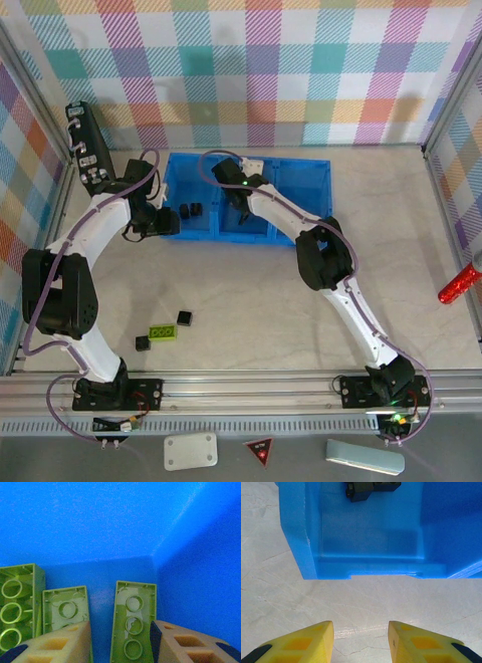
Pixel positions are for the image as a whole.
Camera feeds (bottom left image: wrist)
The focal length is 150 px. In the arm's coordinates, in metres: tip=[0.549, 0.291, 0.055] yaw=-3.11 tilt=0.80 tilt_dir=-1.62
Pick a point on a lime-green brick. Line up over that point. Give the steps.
Lime-green brick: pixel (133, 625)
Spot straight below the gripper: (118, 628)
Error right in the image ≈ 0.012 m
Error up in the image ≈ 0.002 m
Image right, in the arm's axes = (cos(yaw), sin(yaw)) = (cos(-3.11), sin(-3.11)) = (-1.000, -0.032)
Image up, in the arm's axes = (-sin(yaw), cos(yaw)) = (0.032, -1.000)
Move = error right × image right + error up × image up = 0.012 × (-1.000, -0.032) + 0.002 × (0.032, -1.000) = (-0.012, -0.002) m
Target = tip + move = (0.549, 0.291) + (-0.012, -0.002) = (0.537, 0.289) m
Length of the move = √((-0.012)² + (-0.002)²) = 0.012 m
Lined up before moving (within 0.02 m)? 0.012 < 0.02, so yes
